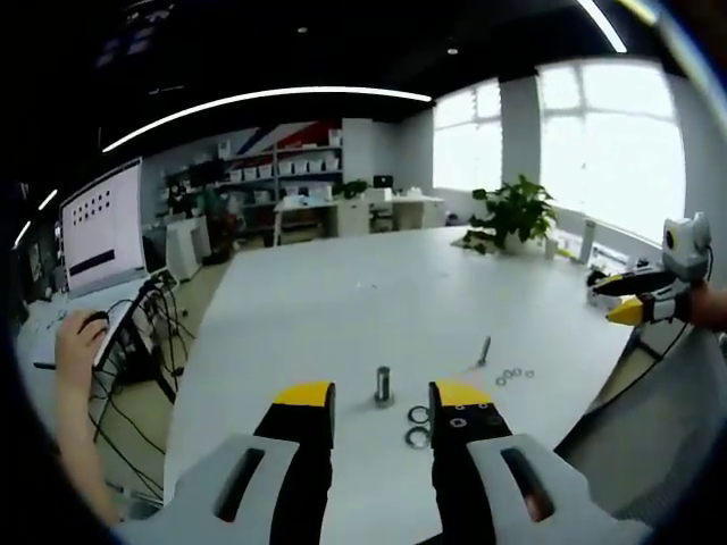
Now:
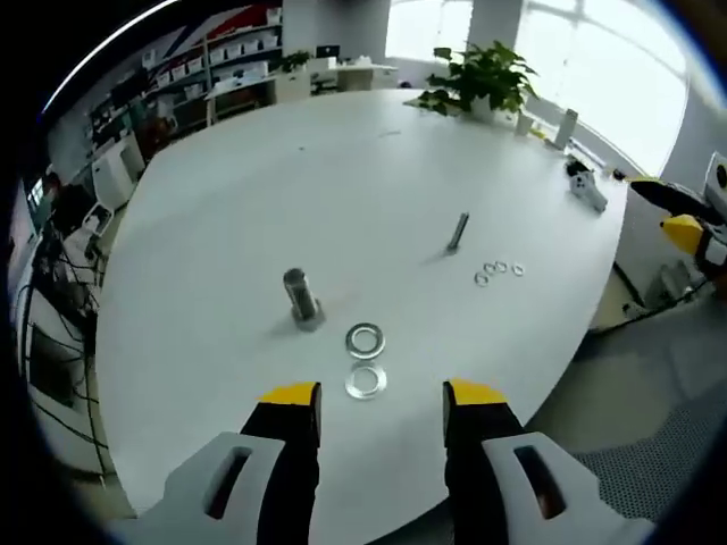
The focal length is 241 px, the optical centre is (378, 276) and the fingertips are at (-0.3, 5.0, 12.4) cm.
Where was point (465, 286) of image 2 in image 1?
[488, 386]
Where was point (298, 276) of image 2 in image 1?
[386, 370]
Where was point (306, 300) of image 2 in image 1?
[387, 387]
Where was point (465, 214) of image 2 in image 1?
[489, 336]
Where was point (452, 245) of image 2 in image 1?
[481, 360]
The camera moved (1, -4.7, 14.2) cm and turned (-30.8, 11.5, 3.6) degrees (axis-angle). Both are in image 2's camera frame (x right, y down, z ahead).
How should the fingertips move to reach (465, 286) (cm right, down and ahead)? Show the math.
In image 1: (488, 386)
Lens distortion: too large to triangulate
Depth: about 26.5 cm
Right of the camera: about 9.9 cm
Down from the camera: about 1.1 cm
Offset = (right, down, depth) - fingertips = (9.9, 1.1, 26.5) - (-0.3, 5.0, 12.4) = (10.2, -3.9, 14.1) cm
Between the fingers? no
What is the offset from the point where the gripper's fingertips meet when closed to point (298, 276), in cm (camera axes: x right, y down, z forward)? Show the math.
In image 1: (386, 370)
Lens distortion: too large to triangulate
Depth: about 18.1 cm
Right of the camera: about -6.3 cm
Down from the camera: about 0.0 cm
Offset = (right, down, depth) - fingertips = (-6.3, 0.0, 18.1) - (-0.3, 5.0, 12.4) = (-6.0, -5.0, 5.7) cm
Between the fingers? no
